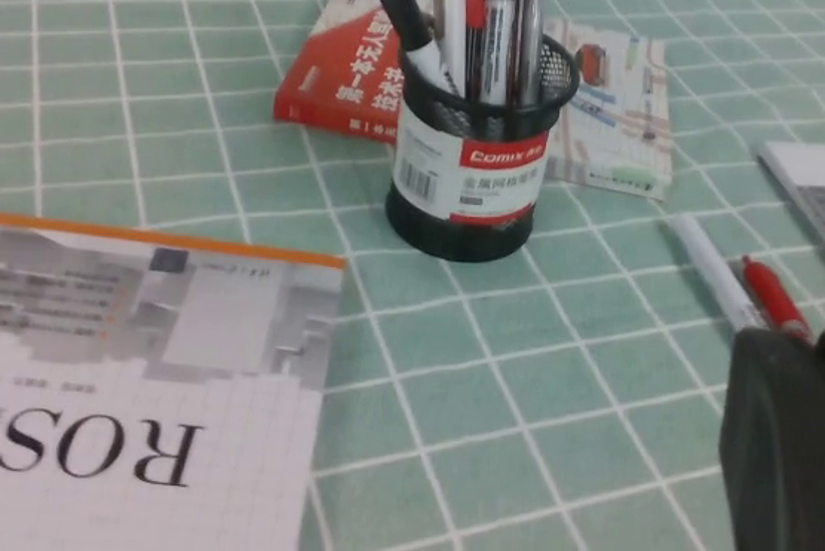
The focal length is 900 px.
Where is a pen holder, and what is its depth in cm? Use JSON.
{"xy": [471, 161], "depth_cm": 44.4}
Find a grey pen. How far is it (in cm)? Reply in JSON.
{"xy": [530, 64], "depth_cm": 44.6}
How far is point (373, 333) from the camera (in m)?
0.438
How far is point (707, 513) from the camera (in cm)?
38.3
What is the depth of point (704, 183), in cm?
57.9
